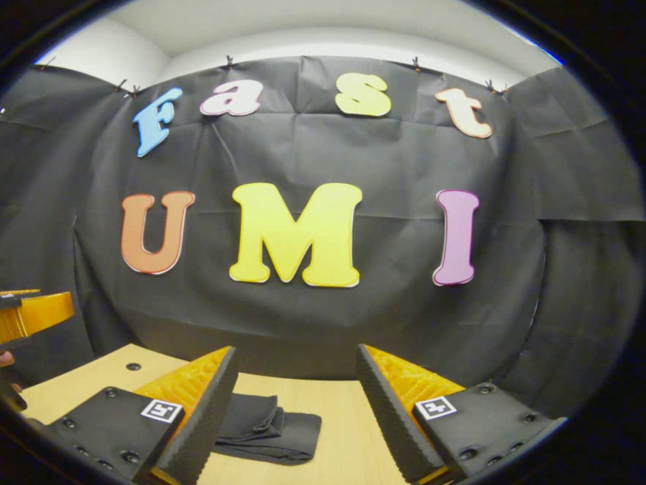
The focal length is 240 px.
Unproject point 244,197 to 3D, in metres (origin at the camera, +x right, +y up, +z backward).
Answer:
(-0.214, 0.142, -0.611)

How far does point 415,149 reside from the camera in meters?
0.668

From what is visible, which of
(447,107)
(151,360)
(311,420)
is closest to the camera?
(311,420)

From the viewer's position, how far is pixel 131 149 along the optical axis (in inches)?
21.56

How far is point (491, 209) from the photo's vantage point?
641 millimetres

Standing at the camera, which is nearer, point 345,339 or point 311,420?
point 311,420

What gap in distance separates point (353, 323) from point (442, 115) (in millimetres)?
899

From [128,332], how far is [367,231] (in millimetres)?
874

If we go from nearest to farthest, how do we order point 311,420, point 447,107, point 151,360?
point 311,420 < point 151,360 < point 447,107

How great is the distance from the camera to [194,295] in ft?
1.917

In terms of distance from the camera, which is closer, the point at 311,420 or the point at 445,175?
the point at 311,420

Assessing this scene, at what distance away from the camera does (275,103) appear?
2.147 ft

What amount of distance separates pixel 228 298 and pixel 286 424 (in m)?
0.406

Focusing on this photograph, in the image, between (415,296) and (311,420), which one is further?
(415,296)

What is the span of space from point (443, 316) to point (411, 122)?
736 mm

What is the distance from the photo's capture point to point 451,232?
0.622 metres

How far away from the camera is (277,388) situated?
1.853 feet

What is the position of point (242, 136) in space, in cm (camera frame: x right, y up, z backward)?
(-23.5, 37.5, -62.5)

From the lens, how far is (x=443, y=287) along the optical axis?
62.2 centimetres

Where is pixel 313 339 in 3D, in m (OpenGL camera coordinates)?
(-0.021, -0.302, -0.595)

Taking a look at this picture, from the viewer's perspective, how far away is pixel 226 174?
61.7 centimetres

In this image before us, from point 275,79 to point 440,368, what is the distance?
132.9 cm

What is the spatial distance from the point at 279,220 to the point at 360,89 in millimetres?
651
